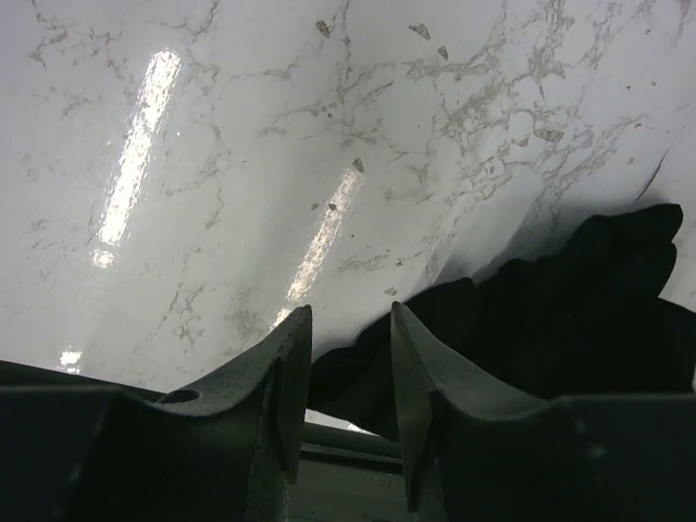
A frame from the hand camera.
[INFO] lateral gap to the black cloth located at (571, 321): 6.5 inches right
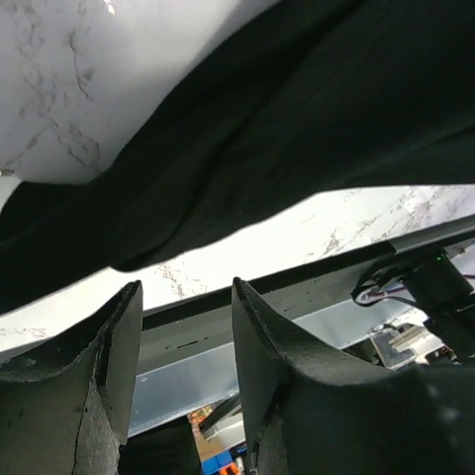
[INFO] lateral gap to the black cloth located at (332, 94): 2.2 inches right
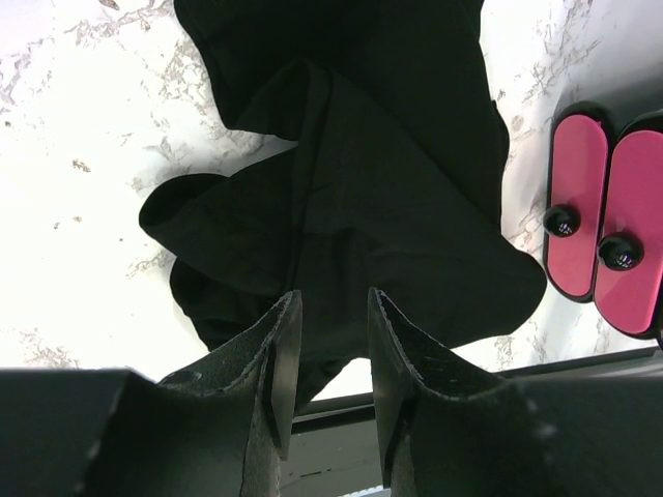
[INFO] lateral gap to the black cloth located at (383, 201): 1.2 inches right
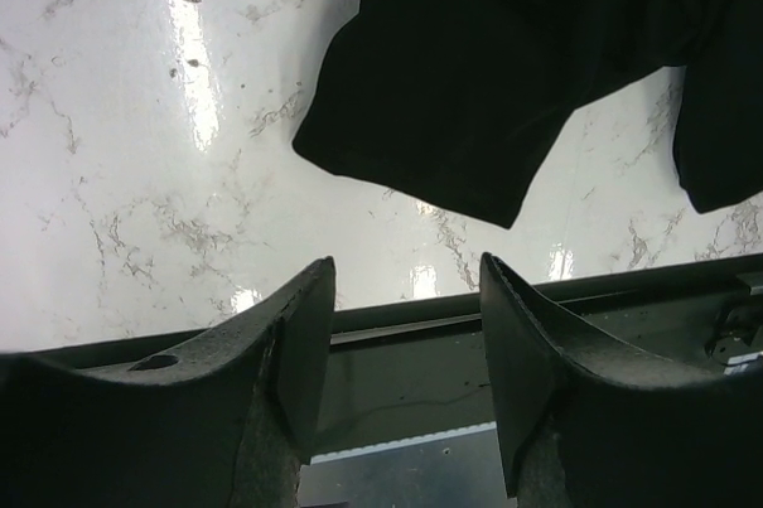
[INFO] lateral gap to the black cloth located at (506, 15): 1.9 inches right
